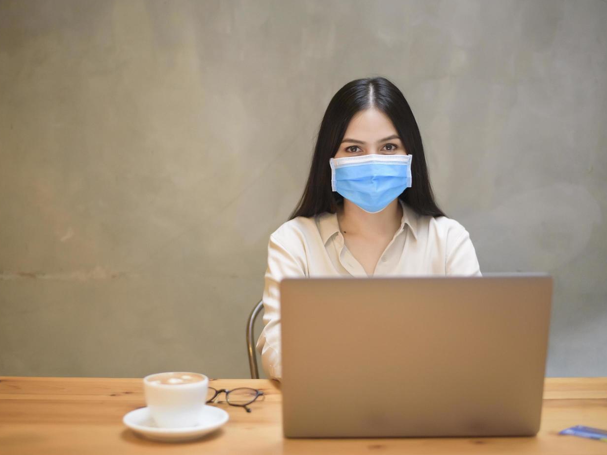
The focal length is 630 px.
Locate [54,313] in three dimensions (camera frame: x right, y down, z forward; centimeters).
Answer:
(-109, 38, 278)

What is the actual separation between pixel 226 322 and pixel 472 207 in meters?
1.17

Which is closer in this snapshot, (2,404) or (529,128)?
(2,404)

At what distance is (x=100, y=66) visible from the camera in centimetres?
273

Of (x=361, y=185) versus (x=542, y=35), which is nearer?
(x=361, y=185)

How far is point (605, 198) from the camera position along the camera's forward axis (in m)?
2.70

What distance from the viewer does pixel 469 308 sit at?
0.90m

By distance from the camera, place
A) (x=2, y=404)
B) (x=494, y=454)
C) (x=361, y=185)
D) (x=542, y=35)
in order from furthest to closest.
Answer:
(x=542, y=35)
(x=361, y=185)
(x=2, y=404)
(x=494, y=454)

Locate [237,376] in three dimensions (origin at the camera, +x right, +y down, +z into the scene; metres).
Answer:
(-0.29, 0.65, 2.79)

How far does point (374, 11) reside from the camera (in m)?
2.69

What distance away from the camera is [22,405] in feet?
3.85

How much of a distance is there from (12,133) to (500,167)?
211cm

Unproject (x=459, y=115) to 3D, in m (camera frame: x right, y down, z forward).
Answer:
(0.66, -0.47, 2.70)

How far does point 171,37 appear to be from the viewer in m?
2.72

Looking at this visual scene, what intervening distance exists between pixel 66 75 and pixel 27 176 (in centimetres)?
47

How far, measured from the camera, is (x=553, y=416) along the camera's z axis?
1.10 metres

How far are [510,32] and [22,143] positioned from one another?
7.04ft

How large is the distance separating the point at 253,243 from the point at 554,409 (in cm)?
176

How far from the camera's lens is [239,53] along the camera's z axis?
2.72 meters

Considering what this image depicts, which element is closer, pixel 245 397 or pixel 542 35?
pixel 245 397

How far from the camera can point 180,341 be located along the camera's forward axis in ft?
9.13

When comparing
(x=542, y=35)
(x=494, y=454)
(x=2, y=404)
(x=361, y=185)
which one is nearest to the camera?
(x=494, y=454)

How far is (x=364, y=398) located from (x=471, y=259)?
3.52ft
